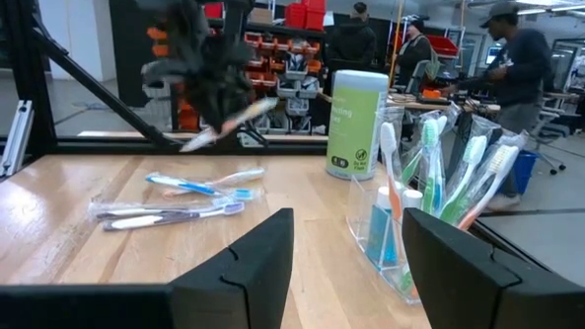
Do I correct left or right to get aligned with the toothbrush near (505, 157)?
A) right B) left
Answer: A
Quick one: lateral offset from the jaws to the white cap near (412, 197)?
A) right by 3.2 inches B) left by 3.2 inches
Answer: A
After a 8 inches push forward along its pointing axis, is the end effector still shy of the toothbrush near (505, 157)?
A) Yes B) No
Answer: B
